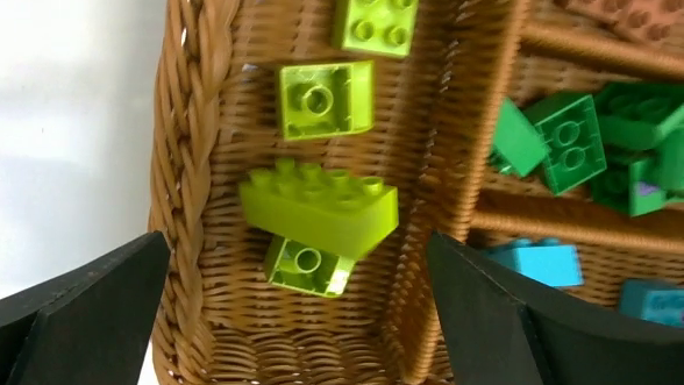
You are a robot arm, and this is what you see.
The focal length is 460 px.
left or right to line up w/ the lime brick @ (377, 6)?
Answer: right
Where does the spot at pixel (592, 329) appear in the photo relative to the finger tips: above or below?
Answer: Below.
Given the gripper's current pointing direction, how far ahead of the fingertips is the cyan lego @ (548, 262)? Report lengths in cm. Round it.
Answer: 3
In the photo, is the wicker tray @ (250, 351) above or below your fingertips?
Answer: Below.
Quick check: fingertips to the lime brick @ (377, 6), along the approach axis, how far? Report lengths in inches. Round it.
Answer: 4
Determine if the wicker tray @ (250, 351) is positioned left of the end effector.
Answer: Yes.
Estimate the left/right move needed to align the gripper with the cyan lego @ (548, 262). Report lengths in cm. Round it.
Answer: right: 12
